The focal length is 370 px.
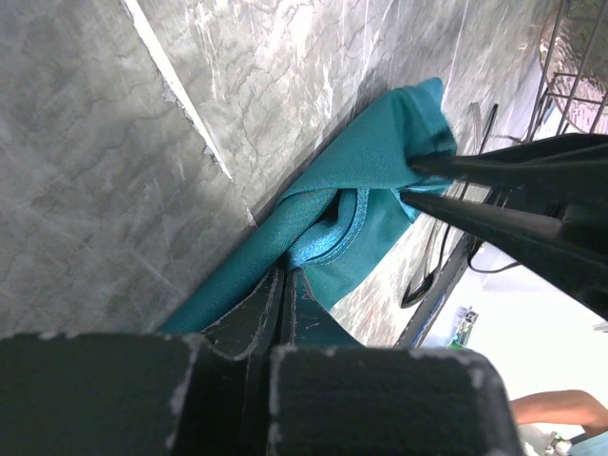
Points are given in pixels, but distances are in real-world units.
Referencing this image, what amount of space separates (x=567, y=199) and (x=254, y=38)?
0.112 meters

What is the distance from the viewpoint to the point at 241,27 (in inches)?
3.91

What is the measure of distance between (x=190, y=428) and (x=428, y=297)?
444 mm

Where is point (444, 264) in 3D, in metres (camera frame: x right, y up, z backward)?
(0.171, -0.041, -0.448)

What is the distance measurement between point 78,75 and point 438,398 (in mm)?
84

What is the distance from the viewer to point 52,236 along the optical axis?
0.270ft

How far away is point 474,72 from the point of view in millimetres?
261

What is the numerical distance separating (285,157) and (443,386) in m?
0.113

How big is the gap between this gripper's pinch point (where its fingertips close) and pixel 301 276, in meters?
0.023

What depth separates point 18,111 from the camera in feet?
0.226

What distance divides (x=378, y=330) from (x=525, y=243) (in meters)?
0.212

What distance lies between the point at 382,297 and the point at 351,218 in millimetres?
169

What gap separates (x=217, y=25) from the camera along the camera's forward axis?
0.093m

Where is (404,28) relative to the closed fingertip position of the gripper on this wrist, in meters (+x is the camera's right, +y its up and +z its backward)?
(0.051, 0.107, -0.014)

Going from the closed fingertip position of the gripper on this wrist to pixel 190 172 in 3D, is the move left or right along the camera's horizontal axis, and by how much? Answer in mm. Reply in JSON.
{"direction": "left", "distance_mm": 26}

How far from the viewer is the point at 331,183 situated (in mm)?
139

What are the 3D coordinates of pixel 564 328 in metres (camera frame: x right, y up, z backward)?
(0.814, -0.304, -1.142)

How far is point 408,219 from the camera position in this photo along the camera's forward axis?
194mm

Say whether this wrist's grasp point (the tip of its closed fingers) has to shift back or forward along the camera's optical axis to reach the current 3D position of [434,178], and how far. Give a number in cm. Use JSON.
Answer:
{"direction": "forward", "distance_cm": 3.6}

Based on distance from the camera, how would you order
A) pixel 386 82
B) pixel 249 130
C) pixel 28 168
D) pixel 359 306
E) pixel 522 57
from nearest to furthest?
pixel 28 168, pixel 249 130, pixel 386 82, pixel 359 306, pixel 522 57

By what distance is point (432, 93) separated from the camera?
166mm

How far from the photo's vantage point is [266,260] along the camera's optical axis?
0.434 ft

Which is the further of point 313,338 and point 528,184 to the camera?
point 528,184

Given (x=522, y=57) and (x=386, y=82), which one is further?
(x=522, y=57)

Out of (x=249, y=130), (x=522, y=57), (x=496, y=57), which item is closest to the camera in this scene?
(x=249, y=130)

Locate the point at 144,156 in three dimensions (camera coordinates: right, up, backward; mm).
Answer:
(-39, 18, -92)

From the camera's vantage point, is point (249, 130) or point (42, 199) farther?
point (249, 130)
